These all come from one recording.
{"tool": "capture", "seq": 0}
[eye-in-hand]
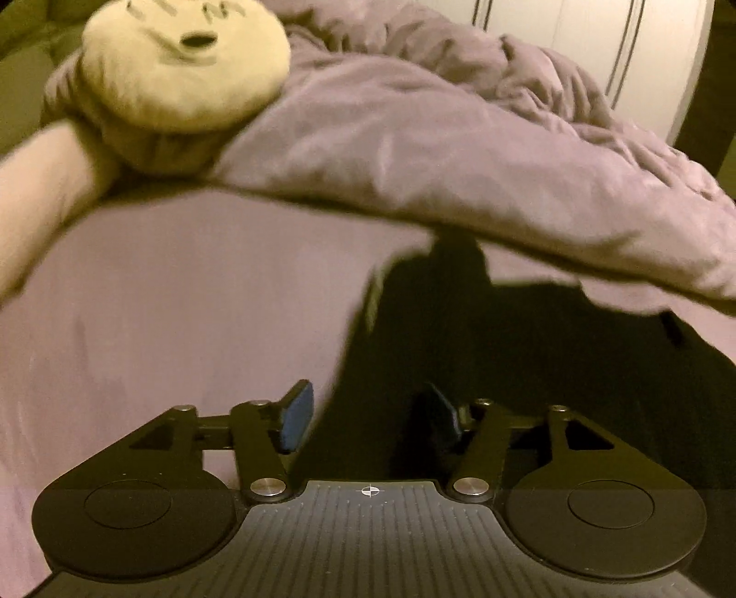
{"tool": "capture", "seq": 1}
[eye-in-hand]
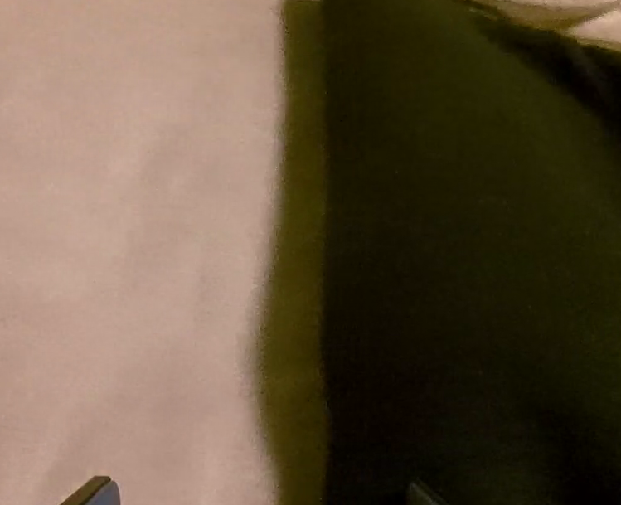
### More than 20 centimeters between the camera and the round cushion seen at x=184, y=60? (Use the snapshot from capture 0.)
yes

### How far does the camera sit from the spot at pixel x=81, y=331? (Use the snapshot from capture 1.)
20.2 centimeters

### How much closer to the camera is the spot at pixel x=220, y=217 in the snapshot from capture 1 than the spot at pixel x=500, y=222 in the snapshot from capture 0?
7.6 centimeters

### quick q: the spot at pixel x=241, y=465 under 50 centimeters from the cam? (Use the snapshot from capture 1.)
yes

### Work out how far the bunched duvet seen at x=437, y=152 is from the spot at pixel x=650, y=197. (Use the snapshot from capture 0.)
28.2 centimeters

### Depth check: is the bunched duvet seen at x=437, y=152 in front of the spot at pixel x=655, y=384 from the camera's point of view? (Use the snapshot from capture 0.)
no

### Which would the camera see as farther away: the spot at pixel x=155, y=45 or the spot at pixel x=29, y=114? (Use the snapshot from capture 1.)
the spot at pixel x=155, y=45

